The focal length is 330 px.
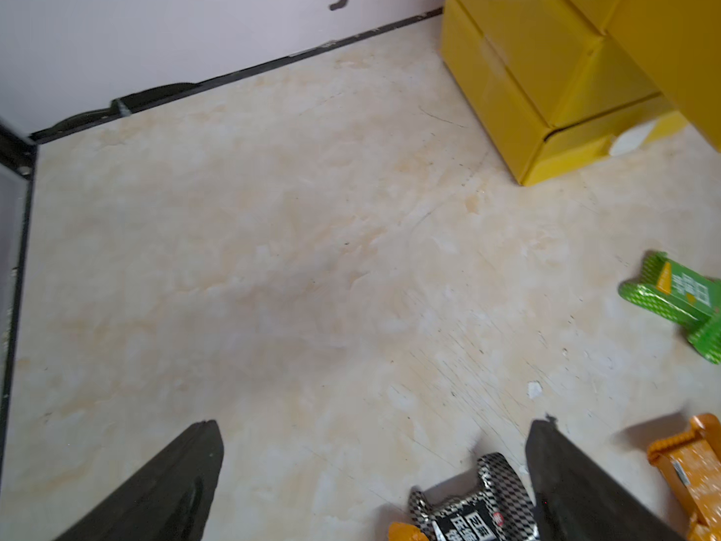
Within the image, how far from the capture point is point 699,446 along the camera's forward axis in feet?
0.753

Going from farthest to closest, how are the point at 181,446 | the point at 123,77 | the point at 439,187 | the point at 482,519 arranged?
1. the point at 123,77
2. the point at 439,187
3. the point at 482,519
4. the point at 181,446

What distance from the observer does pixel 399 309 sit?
30.1 centimetres

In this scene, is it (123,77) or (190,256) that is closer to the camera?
(190,256)

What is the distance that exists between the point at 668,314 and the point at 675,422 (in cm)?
7.8

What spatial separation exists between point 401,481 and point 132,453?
0.719ft

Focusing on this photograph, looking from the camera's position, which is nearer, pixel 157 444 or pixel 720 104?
pixel 720 104

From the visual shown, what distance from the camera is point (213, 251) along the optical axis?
34.1 centimetres

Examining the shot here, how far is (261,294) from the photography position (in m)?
0.319

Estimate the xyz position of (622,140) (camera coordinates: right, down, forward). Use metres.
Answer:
(0.239, -0.111, 0.292)

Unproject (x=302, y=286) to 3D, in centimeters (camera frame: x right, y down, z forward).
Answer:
(-5.4, 1.3, 31.8)

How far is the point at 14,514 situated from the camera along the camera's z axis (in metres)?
0.276

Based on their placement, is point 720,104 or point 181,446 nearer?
point 181,446

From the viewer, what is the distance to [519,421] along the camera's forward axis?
26.2 cm

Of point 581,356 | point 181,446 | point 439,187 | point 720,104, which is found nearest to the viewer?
point 181,446

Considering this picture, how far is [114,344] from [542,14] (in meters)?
0.436

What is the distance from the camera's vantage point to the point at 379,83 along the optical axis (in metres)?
0.400

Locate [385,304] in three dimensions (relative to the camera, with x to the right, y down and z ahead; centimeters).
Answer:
(2.4, 2.8, 30.4)

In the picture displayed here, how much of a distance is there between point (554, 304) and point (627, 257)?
0.269 feet

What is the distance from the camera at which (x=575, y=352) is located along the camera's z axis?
0.899 feet

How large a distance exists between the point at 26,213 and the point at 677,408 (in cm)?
66.5

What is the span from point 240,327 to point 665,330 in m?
0.365

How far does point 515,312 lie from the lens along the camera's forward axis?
29.0cm
